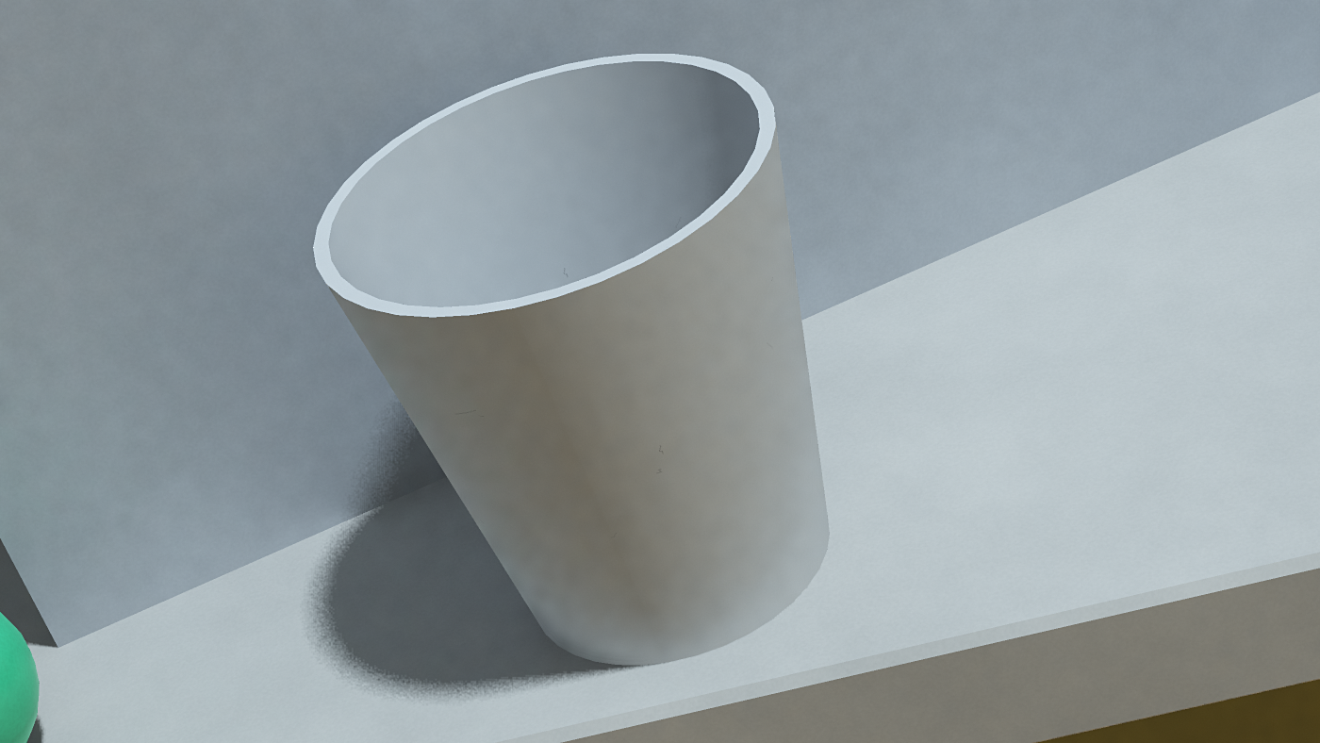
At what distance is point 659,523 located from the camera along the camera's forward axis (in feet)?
1.62

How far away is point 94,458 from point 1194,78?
0.855 ft

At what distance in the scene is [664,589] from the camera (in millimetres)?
506

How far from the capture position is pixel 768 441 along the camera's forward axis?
1.641ft

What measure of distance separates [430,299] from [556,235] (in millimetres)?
31

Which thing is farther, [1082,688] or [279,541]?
[279,541]

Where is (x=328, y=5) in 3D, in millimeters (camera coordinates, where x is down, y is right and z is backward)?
(-74, -67, -538)

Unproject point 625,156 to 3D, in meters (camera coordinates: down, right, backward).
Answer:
(-0.043, -0.007, -0.537)

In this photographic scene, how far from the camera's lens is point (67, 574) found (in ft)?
1.89

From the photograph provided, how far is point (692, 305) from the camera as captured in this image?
1.543 ft

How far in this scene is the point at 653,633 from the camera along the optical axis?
1.686 ft

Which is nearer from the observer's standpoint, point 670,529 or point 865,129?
point 670,529

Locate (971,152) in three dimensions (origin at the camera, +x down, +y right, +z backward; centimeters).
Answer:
(-4.9, 7.0, -60.2)

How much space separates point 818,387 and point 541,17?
10.1 cm

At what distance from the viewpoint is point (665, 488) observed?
0.49 m

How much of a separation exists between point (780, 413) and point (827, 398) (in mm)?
79

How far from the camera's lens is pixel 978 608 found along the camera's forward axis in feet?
1.66

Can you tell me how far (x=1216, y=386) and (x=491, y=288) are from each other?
5.84 inches

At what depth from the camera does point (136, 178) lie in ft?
1.78

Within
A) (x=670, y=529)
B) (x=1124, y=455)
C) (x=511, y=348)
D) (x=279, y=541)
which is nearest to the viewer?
(x=511, y=348)

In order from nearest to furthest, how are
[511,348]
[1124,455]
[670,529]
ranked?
[511,348] → [670,529] → [1124,455]

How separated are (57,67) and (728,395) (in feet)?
0.50

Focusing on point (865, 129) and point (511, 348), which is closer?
point (511, 348)
